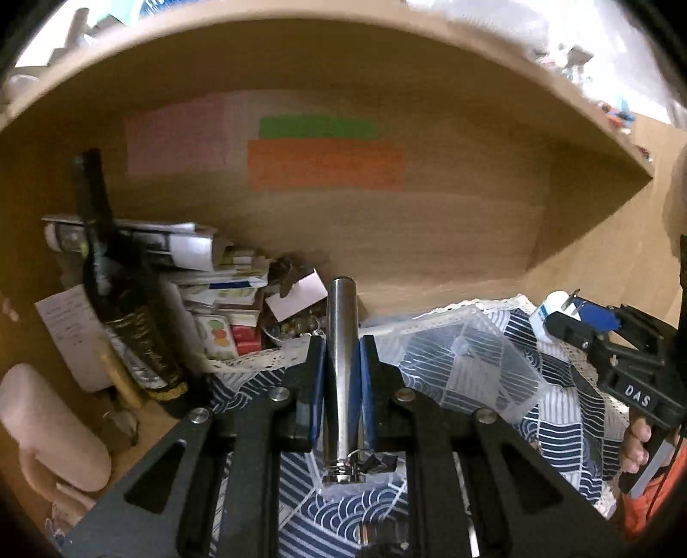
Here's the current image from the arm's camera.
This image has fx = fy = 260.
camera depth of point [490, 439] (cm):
5
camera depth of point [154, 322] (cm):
18
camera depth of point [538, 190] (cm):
37
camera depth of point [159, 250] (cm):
20
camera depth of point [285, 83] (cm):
24
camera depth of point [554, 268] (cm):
39
